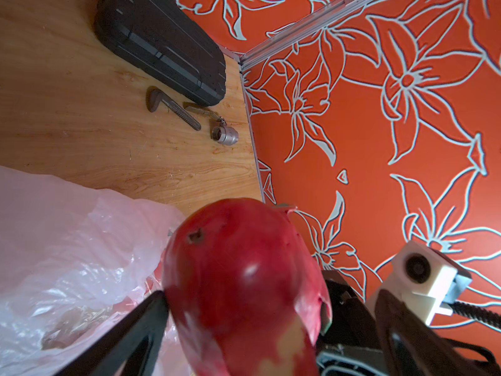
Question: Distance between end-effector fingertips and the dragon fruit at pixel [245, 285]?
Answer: 0.025m

